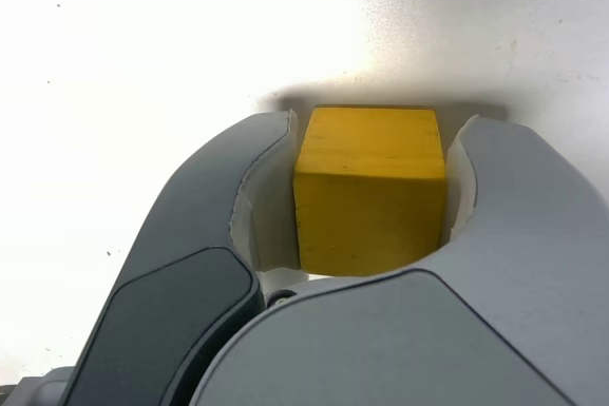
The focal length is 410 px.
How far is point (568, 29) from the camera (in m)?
0.119
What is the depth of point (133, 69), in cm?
15.2
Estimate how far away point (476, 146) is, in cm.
9.1
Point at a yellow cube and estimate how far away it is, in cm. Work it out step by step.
Pixel: (369, 184)
Edge pixels: (295, 191), (444, 191)
Size in pixels = 444 - 295 = 149 px
True size ~ 3.9 cm
Distance = focal length * true size / size in pixels = 410 * 3.9 / 149 = 10.7 cm
